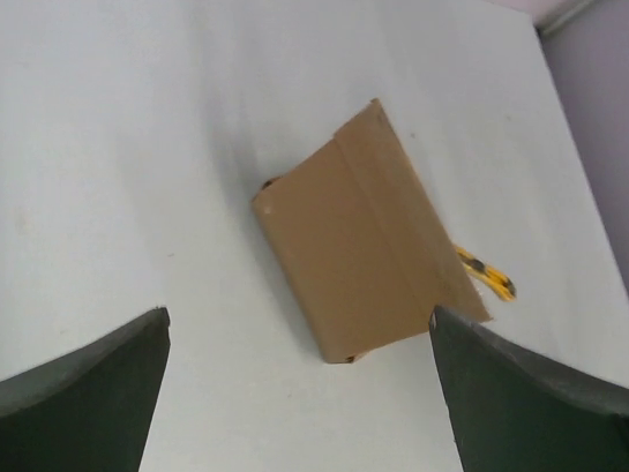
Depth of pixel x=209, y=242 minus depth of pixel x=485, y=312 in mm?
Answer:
114 millimeters
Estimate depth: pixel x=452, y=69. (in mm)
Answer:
708 millimeters
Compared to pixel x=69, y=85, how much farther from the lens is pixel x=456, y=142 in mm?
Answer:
249 millimeters
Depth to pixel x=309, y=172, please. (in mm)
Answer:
390 millimeters
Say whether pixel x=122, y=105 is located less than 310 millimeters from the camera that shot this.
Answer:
Nope
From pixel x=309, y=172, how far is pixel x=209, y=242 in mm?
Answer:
120 millimeters
